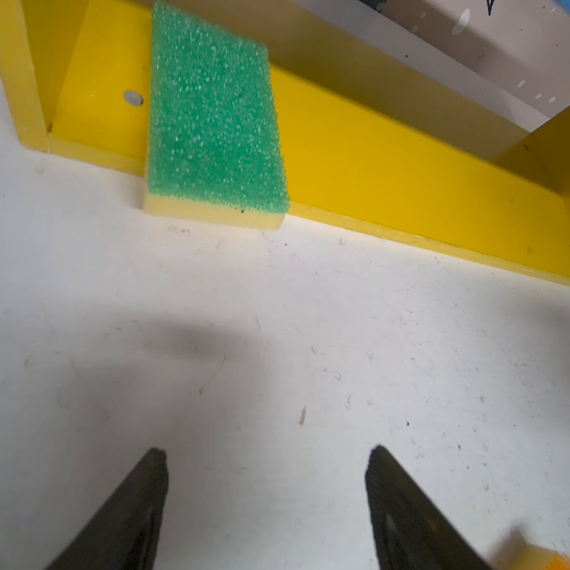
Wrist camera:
[request] How far away along the pointing direction is the green-topped yellow foam sponge near [214, 161] from the gripper fingertips, in centimetres?
[reply] 9.7 cm.
[request] lateral delta fingertips to the green-topped yellow foam sponge near [214, 161]
I need it in centimetres.
[reply] 2.2 cm to the left.
[request] Give the vertical distance between the gripper's pointing direction and the green-topped yellow foam sponge near [214, 161] in the hand-mounted camera view. I need it in centimetres.
[reply] 6.6 cm up.
